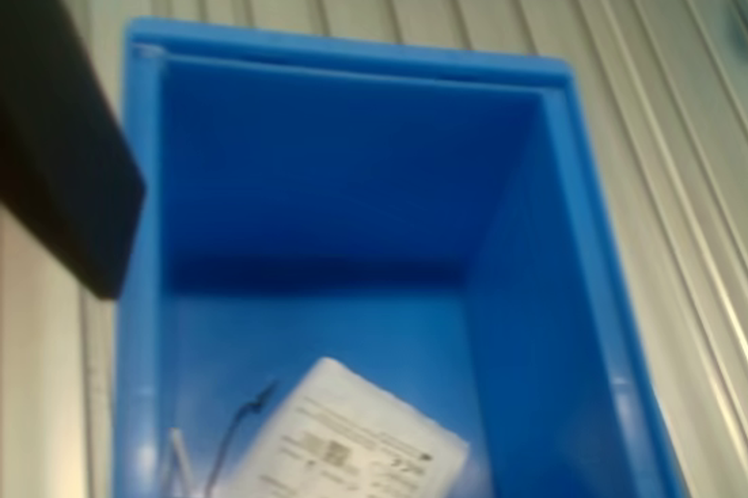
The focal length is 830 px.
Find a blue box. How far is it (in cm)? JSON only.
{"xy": [570, 333], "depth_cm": 27.4}
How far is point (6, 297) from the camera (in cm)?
33.7
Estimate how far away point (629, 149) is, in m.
0.47
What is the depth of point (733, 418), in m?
0.40
